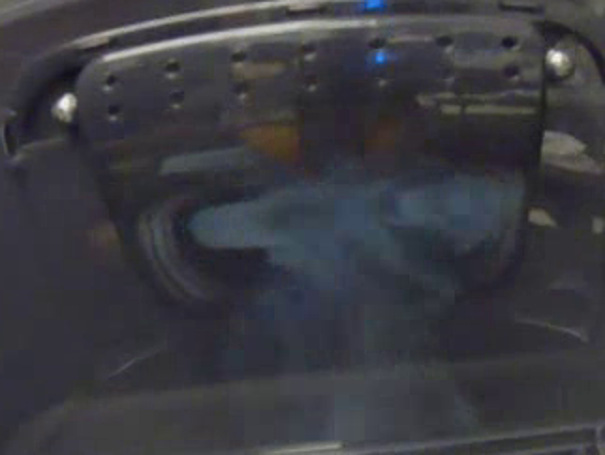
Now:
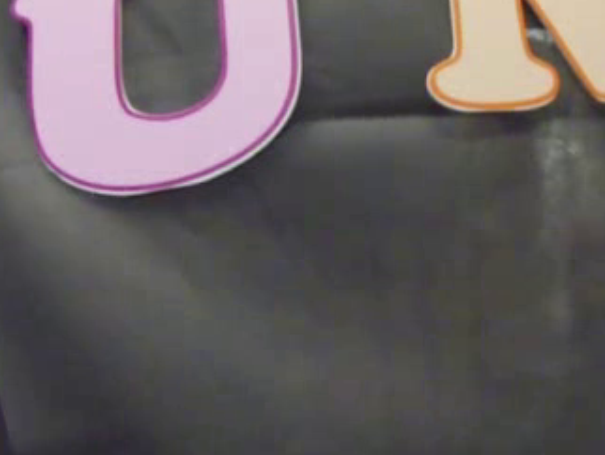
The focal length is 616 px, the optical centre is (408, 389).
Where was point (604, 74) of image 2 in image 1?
out of view
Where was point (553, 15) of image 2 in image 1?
out of view
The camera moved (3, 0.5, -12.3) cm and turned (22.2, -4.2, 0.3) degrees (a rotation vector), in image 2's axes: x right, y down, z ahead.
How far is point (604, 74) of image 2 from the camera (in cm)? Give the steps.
In image 1: out of view, so can't triangulate
Depth by eye ≈ 43.8 cm
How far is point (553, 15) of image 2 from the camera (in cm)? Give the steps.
In image 1: out of view, so can't triangulate
Depth by eye ≈ 41.4 cm
